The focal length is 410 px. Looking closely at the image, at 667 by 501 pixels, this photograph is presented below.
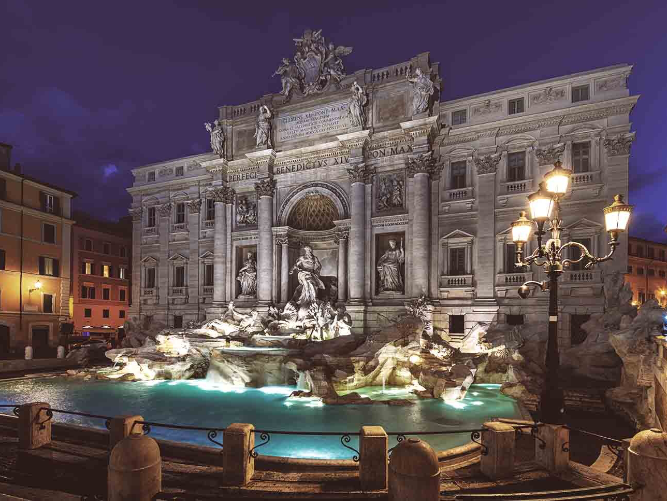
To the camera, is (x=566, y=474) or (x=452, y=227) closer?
(x=566, y=474)

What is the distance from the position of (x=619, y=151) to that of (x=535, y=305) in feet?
26.0

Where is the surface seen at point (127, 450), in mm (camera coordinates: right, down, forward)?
(-2222, 2154, 4398)

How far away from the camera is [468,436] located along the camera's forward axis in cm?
945

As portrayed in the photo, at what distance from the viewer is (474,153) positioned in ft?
70.5

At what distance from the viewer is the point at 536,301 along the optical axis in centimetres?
1957

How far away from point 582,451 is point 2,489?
35.4 feet

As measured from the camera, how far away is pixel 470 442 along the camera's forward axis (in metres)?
8.47

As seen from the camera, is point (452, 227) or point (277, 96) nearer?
point (452, 227)

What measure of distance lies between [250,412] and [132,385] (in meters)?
7.40

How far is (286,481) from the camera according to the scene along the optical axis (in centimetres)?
630

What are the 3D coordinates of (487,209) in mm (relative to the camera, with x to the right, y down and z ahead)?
(7880, -2117, 20953)

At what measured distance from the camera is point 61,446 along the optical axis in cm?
771

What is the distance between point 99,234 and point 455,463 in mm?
38772

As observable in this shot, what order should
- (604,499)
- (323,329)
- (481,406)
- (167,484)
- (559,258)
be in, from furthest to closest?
1. (323,329)
2. (481,406)
3. (559,258)
4. (167,484)
5. (604,499)

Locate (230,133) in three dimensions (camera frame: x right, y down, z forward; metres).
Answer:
(-6.98, -7.93, 27.67)

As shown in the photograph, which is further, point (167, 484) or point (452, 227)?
point (452, 227)

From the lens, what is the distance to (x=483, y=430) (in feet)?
20.7

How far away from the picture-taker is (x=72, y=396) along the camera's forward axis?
564 inches

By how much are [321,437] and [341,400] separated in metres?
3.56

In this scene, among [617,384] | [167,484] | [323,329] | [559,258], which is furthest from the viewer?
[323,329]

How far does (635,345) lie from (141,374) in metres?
19.0

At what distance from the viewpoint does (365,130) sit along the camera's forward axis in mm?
22737
